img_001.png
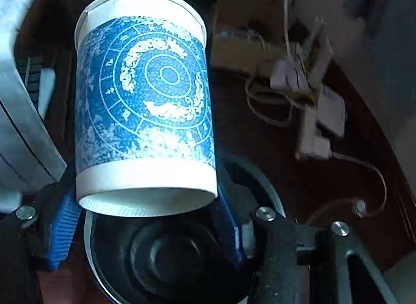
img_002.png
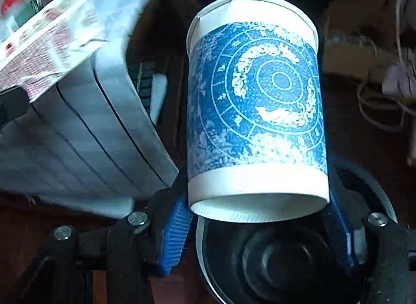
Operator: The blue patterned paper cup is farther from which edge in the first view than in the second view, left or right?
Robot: right
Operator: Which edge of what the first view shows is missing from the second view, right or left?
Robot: right
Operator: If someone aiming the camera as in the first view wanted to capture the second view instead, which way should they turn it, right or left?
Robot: left
